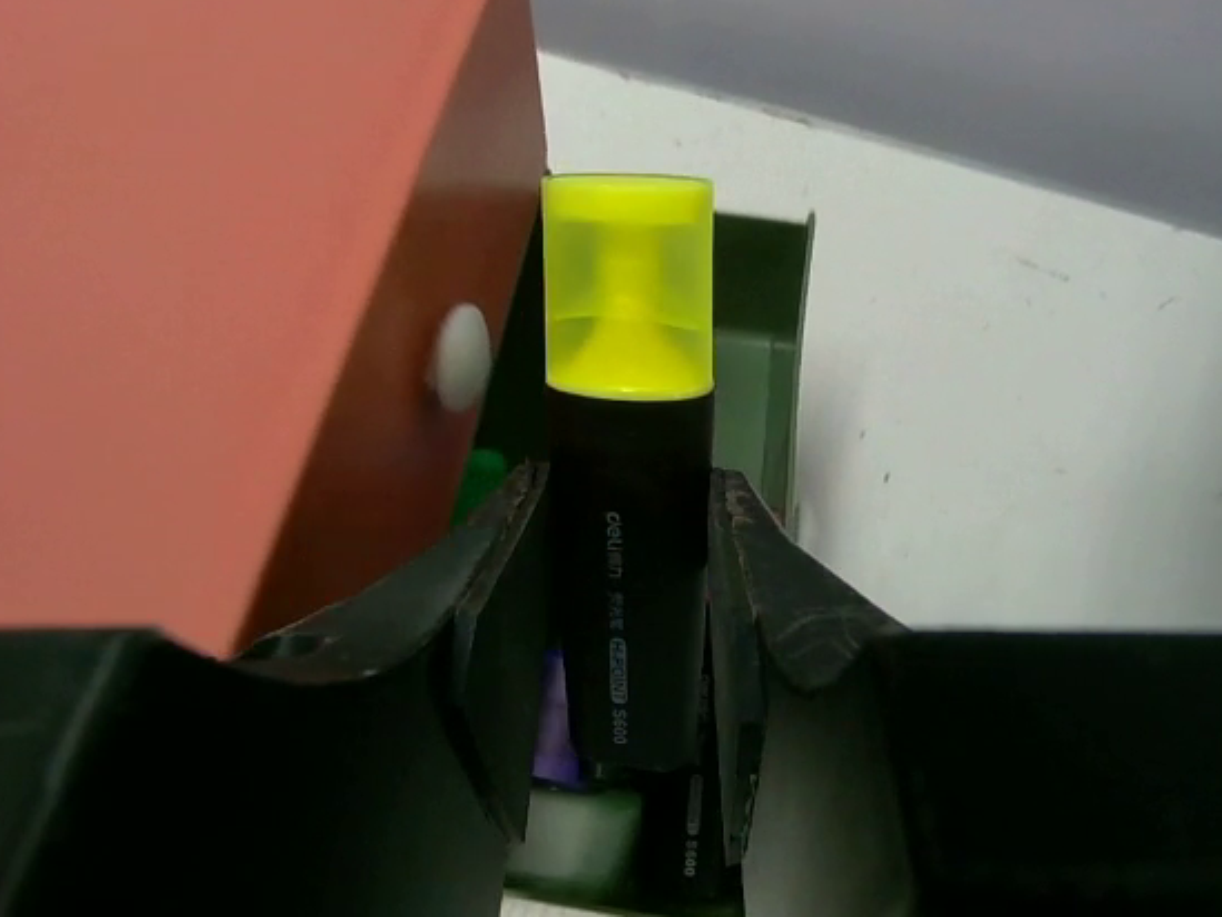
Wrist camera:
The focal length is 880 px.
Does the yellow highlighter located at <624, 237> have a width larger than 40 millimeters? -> no
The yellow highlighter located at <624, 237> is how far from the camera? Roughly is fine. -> 5 inches
